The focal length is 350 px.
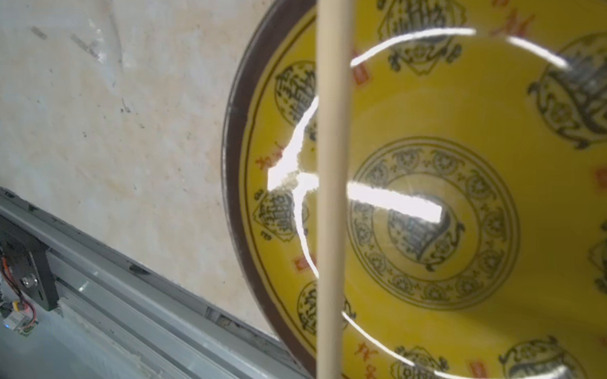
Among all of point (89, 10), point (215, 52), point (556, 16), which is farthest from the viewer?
point (89, 10)

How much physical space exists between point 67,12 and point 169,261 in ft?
0.431

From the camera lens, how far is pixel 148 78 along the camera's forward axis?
171mm

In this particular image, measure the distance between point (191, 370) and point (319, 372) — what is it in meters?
0.199

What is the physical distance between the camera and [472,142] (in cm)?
9.1

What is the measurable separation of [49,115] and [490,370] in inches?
10.91

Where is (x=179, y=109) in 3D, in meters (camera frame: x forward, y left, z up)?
(0.165, 0.055, 0.033)

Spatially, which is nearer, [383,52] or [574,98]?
[574,98]

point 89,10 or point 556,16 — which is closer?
point 556,16

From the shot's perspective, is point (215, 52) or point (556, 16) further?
point (215, 52)

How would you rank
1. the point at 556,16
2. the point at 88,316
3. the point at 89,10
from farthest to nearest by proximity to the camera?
1. the point at 88,316
2. the point at 89,10
3. the point at 556,16

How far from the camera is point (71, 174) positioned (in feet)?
0.819

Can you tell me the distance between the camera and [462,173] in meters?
0.095

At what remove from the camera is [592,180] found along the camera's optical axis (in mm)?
77

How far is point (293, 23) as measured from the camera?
0.331ft

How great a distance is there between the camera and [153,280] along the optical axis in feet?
0.786

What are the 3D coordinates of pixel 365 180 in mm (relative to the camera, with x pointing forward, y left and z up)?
(114, -21, 3)

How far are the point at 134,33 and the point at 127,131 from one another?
0.049 meters

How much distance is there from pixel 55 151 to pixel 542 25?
0.925 feet

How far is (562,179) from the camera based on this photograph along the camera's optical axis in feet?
0.265

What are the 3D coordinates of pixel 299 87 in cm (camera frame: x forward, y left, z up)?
(11.0, 0.1, 2.9)

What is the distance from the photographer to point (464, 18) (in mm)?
83

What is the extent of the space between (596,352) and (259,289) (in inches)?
4.37
